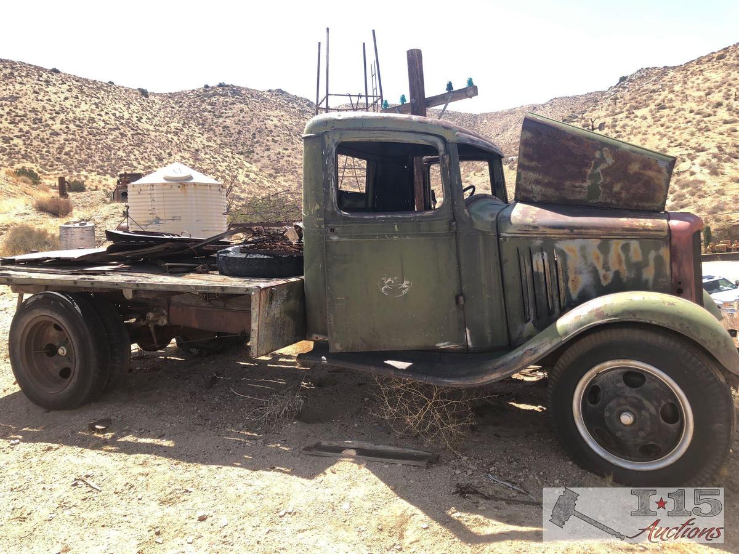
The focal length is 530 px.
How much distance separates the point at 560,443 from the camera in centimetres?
319

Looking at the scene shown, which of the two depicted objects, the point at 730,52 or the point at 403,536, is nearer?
the point at 403,536

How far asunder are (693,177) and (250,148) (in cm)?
3499

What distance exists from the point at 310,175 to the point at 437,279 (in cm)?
118

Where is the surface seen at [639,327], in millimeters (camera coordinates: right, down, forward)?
(1535, 289, 2990)

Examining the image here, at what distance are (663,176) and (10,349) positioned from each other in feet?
17.8

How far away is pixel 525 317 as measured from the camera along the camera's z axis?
3.54 metres

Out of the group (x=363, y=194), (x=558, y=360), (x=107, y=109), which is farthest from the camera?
(x=107, y=109)

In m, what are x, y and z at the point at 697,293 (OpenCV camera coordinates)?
(2.07, 0.11, 3.32)

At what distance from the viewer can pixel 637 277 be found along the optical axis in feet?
10.7

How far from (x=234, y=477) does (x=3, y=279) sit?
2.98 meters

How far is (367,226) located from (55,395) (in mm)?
3131

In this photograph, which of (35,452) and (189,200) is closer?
(35,452)

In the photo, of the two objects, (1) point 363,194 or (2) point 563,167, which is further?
(1) point 363,194

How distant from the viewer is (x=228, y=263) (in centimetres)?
444

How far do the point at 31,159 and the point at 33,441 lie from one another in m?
34.4

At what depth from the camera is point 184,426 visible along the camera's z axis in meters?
4.13

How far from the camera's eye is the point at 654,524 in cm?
270

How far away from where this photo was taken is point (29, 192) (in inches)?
1038

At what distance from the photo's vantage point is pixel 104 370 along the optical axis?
4508 mm

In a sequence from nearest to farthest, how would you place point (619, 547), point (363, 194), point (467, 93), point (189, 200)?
1. point (619, 547)
2. point (363, 194)
3. point (467, 93)
4. point (189, 200)

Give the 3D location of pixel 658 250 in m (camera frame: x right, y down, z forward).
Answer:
(1.78, -0.16, 3.24)

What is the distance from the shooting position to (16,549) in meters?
2.68
